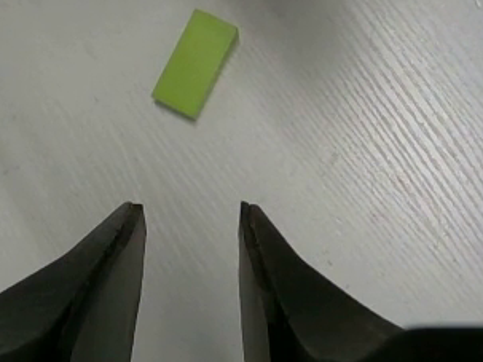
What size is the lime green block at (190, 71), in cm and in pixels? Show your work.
True size: about 5.1 cm
Endpoints: (172, 109), (218, 18)
Size in the image = sqrt((218 - 172)^2 + (109 - 18)^2) = 102 px
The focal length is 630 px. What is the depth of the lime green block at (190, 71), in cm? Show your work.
Distance from the camera = focal length * true size / size in the image = 630 * 5.1 / 102 = 31.5 cm
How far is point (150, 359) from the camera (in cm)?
31.3
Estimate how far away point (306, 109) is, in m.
0.313
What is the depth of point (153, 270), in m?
0.317
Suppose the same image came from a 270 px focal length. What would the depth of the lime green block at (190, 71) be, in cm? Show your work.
Distance from the camera = focal length * true size / size in the image = 270 * 5.1 / 102 = 13.5 cm
